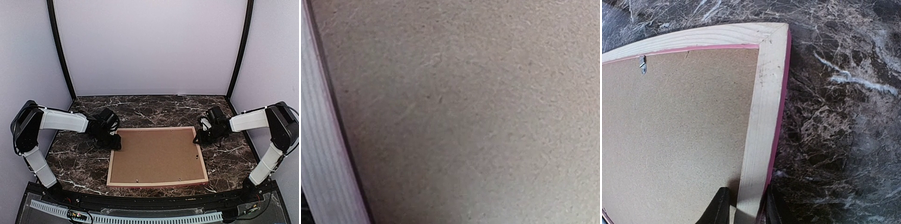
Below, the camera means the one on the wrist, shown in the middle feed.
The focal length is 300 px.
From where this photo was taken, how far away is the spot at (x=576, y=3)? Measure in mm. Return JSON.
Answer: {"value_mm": 118}
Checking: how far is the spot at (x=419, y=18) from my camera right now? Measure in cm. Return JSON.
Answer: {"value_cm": 9.8}
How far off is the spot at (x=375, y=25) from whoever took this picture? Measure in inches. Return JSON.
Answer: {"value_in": 3.7}
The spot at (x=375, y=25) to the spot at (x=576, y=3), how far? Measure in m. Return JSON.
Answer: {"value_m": 0.086}
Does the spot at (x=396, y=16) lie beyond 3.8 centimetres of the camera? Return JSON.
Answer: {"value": true}
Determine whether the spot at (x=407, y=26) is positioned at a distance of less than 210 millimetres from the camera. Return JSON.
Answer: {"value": true}
